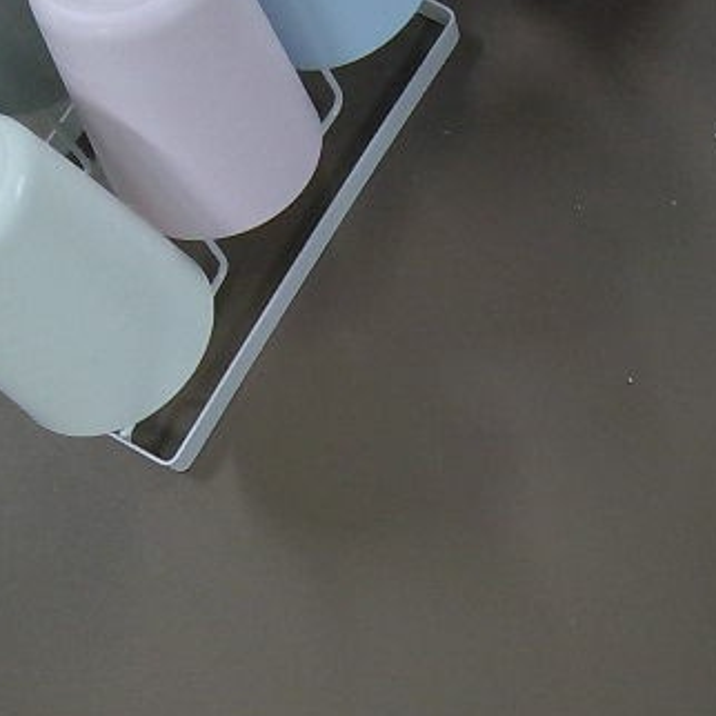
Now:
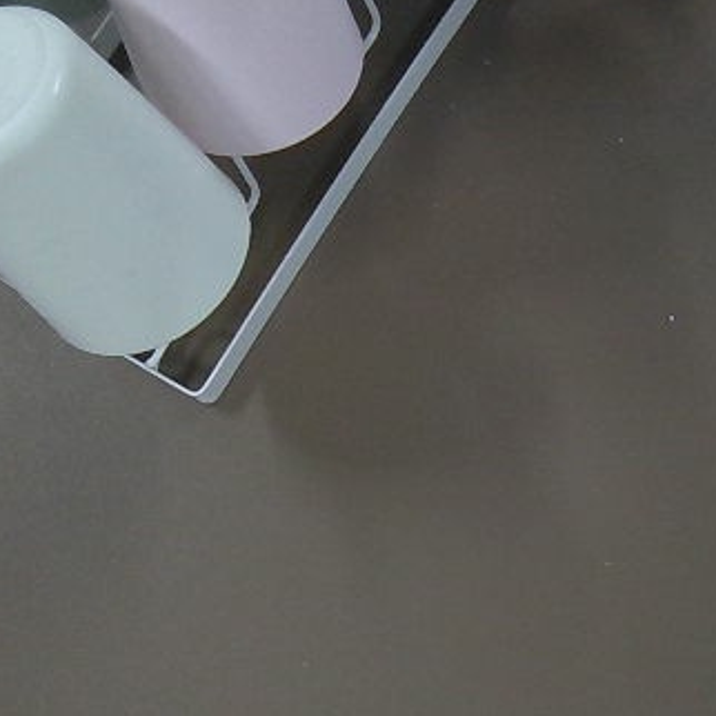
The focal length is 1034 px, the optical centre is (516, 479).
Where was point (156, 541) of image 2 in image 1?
[131, 607]
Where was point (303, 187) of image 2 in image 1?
[270, 259]
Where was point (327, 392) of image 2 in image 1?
[297, 457]
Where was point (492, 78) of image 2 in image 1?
[453, 148]
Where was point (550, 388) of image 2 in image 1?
[514, 449]
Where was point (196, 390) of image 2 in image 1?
[168, 459]
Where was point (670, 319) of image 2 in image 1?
[629, 380]
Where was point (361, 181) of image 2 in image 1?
[327, 250]
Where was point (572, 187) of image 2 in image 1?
[532, 253]
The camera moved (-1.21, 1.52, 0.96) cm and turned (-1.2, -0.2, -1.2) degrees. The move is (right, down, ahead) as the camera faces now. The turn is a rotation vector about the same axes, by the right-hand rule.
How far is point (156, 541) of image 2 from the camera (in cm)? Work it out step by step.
Match in image 1: (131, 607)
Lens distortion: small
Corrected for the turn = (131, 607) rotated by (1.2, 0.2, 1.2) degrees = (134, 577)
Disparity in y = 577 − 541 = 36 px
Pixels from centre = 577 − 479 = 98 px
Depth = (focal length × move down − pixels from centre × move ahead) ÷ disparity = (1034 × 1.52 − 98 × 0.96) ÷ 36 = (1571.68 − 94.08) ÷ 36 = 1477.6 ÷ 36 = 41.0 cm
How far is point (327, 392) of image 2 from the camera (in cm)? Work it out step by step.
Match in image 1: (297, 457)
Lens distortion: small
Corrected for the turn = (297, 457) rotated by (1.2, 0.2, 1.2) degrees = (301, 431)
Disparity in y = 431 − 392 = 39 px
Pixels from centre = 431 − 479 = -48 px
Depth = (focal length × move down − pixels from centre × move ahead) ÷ disparity = (1034 × 1.52 − (-48) × 0.96) ÷ 39 = (1571.68 − (-46.08)) ÷ 39 = 1617.76 ÷ 39 = 41.5 cm
